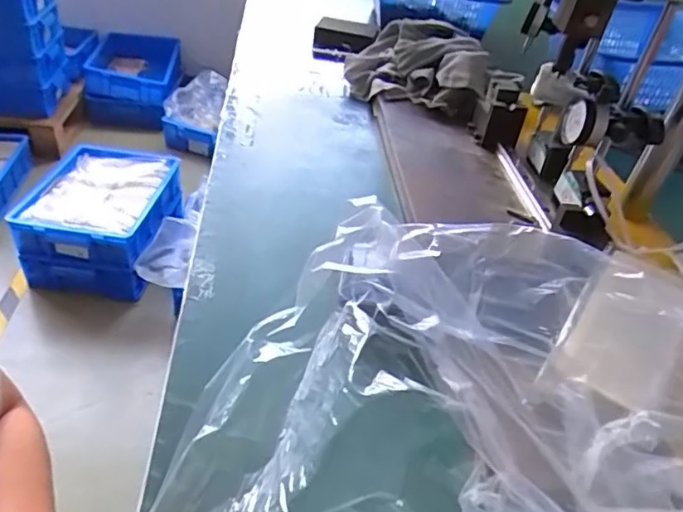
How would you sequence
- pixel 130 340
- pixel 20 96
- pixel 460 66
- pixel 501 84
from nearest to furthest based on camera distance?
pixel 501 84 → pixel 460 66 → pixel 130 340 → pixel 20 96

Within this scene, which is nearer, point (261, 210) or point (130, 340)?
point (261, 210)

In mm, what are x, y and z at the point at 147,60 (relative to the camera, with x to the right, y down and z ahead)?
(-864, -871, 2544)

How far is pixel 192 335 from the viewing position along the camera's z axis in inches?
15.88

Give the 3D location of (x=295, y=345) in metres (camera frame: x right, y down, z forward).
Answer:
(-0.029, 0.056, 0.359)

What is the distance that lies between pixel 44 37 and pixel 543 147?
2.010 meters

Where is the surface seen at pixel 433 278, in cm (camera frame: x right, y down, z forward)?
(4.9, 1.2, 31.1)

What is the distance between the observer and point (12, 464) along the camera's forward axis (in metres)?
0.316

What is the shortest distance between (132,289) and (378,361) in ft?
4.260

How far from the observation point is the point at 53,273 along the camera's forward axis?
1463 mm

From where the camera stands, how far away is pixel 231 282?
0.460 meters

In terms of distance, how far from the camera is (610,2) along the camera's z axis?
417 millimetres

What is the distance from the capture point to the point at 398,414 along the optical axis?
289 millimetres

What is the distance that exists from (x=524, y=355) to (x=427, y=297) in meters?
0.064

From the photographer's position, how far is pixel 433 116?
2.341 ft

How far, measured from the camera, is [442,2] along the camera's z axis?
98.8 cm

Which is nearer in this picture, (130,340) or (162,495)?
(162,495)

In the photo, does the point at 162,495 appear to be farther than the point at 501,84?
No

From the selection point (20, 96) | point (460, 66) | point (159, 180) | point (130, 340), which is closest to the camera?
point (460, 66)

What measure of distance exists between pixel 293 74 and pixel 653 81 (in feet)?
2.439

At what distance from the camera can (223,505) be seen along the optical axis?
29.7cm

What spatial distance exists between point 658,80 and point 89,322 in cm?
132.2

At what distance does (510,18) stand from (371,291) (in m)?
0.764
